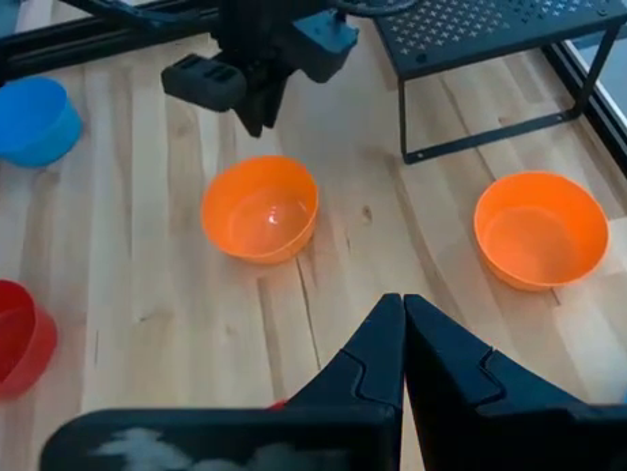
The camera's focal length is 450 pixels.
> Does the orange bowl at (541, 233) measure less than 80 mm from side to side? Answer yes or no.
no
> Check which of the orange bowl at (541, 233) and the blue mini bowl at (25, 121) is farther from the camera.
the blue mini bowl
